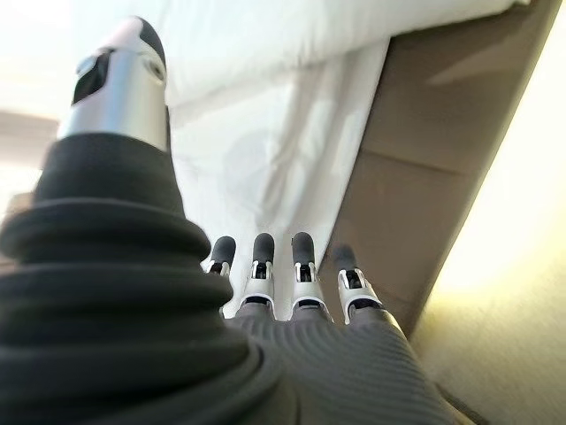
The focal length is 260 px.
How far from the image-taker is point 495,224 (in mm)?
489

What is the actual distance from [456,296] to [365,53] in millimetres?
487

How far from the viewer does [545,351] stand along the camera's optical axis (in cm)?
42.7

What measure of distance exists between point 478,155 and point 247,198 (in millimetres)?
343

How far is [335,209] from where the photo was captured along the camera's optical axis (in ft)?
1.64

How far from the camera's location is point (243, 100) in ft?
1.47

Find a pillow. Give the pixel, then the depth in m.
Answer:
[292,36], 0.322 m

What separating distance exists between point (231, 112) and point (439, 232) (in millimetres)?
395

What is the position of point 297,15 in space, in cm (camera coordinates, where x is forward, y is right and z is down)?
(30.5, 4.6, -23.2)

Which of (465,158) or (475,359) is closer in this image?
(465,158)

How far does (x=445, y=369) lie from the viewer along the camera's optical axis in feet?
1.75

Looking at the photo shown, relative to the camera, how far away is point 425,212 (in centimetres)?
41.1

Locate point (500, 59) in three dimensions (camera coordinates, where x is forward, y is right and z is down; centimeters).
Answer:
(33.2, 31.3, -20.2)

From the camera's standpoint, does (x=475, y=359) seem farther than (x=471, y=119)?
Yes

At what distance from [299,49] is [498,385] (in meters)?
0.66

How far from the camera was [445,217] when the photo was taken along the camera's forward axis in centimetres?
39.9

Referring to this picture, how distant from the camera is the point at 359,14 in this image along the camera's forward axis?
29.2 cm
